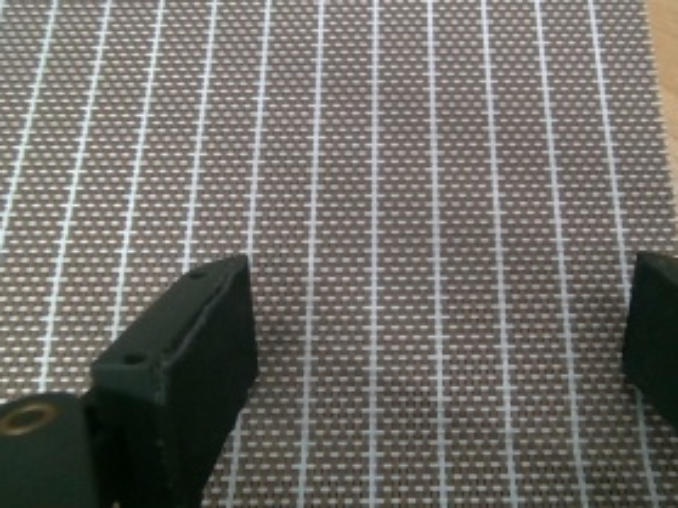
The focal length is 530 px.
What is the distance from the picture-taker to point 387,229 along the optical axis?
4.38 inches

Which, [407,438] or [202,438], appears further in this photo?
[407,438]

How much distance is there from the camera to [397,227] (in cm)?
11.1

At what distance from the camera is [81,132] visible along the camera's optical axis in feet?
0.408

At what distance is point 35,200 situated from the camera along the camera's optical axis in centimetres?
12.1

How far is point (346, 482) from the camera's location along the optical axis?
0.100 metres

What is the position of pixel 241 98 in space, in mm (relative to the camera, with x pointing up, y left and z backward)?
(36, 22, -123)

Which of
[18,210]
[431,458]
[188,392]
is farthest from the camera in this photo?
[18,210]

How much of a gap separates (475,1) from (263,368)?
97 mm

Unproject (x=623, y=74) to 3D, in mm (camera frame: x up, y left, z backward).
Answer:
(42, -66, -115)

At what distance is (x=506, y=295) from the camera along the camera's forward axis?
0.105 meters

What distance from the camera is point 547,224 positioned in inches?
4.25

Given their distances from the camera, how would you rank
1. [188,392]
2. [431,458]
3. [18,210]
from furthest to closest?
[18,210] → [431,458] → [188,392]

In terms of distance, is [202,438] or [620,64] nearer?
[202,438]

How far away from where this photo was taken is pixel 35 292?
0.116m

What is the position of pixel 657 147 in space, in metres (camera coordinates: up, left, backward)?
(0.024, -0.071, -0.110)

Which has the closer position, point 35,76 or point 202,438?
point 202,438

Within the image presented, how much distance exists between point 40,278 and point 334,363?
0.064 metres

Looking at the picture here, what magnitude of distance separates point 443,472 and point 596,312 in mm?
44

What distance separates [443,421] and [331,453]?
22 mm

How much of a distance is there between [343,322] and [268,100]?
53 millimetres

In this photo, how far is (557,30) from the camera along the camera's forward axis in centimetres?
12.0
